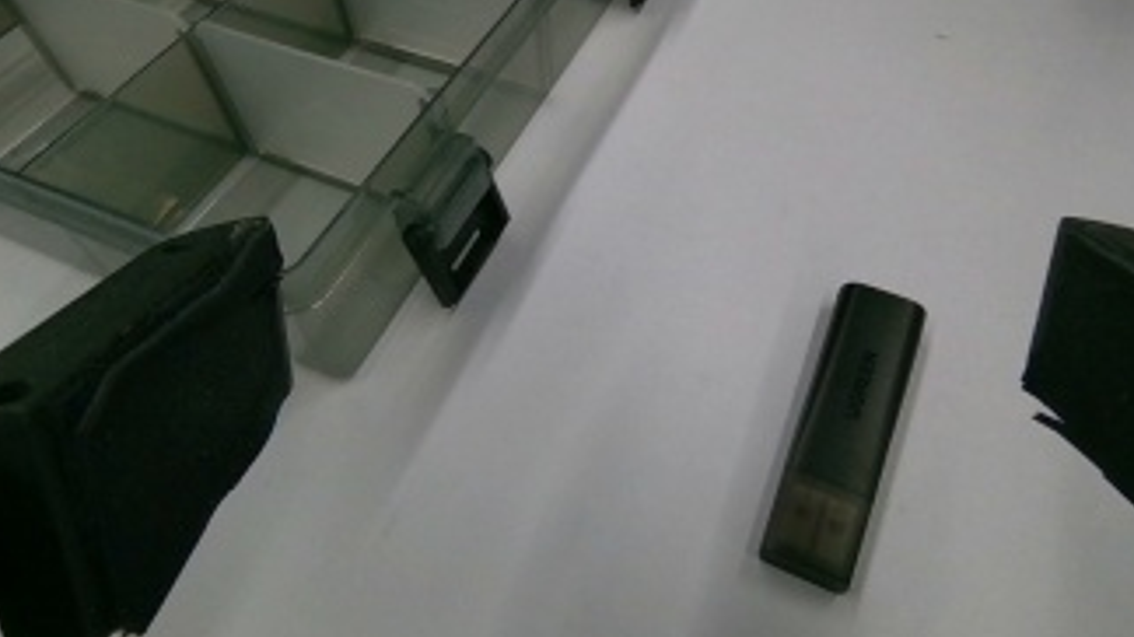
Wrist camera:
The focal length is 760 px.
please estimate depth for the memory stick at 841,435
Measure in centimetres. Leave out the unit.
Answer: 14.4
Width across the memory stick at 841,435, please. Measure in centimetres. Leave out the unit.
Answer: 1.7
